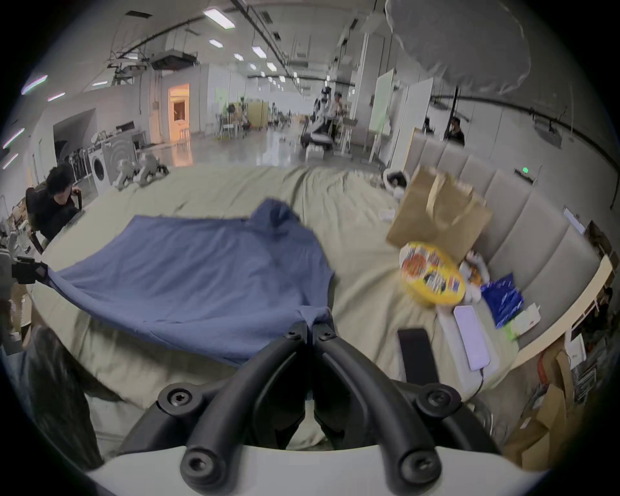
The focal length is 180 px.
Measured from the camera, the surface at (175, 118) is 177.1 inches away.
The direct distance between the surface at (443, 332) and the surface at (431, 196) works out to 11.5 inches.
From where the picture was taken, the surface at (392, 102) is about 109.6 inches away.
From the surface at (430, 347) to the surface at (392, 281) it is 7.0 inches.
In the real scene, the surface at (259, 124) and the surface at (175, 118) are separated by 133.3 inches, point to point.
